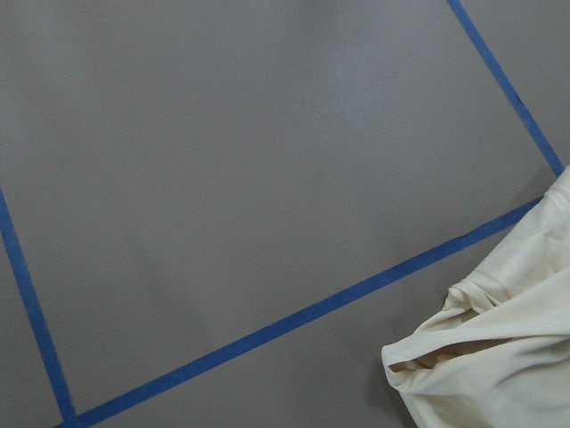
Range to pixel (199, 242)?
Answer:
approx. 30.1 cm
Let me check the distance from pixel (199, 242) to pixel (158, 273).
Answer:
approx. 3.5 cm
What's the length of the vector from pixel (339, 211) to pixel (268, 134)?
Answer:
approx. 8.1 cm
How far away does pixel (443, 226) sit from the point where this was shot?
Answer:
approx. 31.1 cm
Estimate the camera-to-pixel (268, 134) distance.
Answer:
approx. 32.1 cm
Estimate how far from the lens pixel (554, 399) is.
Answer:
approx. 27.3 cm
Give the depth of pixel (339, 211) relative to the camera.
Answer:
approx. 31.0 cm
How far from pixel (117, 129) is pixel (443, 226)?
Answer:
approx. 25.8 cm
